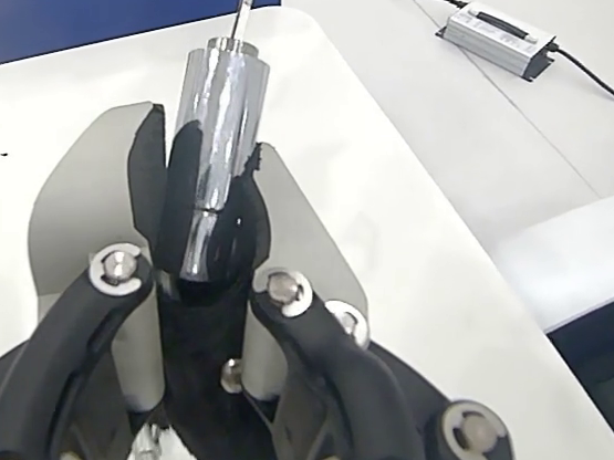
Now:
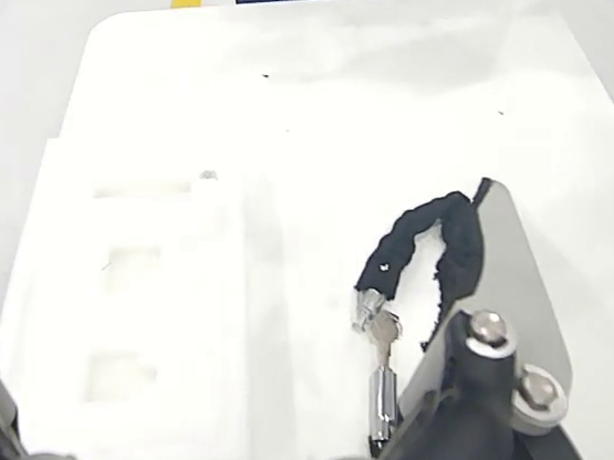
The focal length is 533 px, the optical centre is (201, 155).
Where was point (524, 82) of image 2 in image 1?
[291, 106]
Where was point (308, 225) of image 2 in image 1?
hidden
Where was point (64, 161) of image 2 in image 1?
out of view
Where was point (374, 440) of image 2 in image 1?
out of view
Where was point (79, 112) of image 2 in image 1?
out of view
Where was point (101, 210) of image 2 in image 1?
out of view
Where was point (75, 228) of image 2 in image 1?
out of view
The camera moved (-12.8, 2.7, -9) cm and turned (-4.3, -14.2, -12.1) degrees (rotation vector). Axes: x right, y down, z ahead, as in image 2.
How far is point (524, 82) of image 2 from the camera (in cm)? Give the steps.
Same point in image 1: (291, 106)
Lens distortion: too large to triangulate
Depth ≈ 57.2 cm
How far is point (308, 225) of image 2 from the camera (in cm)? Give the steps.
Same point in image 1: hidden, so can't triangulate
Depth ≈ 49.7 cm
